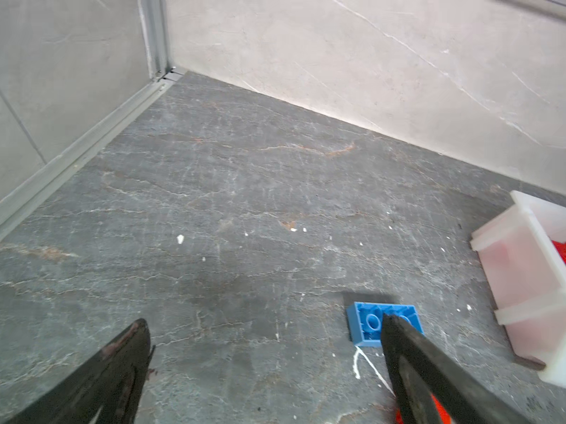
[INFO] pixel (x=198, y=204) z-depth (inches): 11
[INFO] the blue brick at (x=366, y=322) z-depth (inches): 9
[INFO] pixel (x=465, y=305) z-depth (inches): 11
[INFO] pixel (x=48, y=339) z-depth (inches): 7
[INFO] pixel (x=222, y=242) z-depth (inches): 10
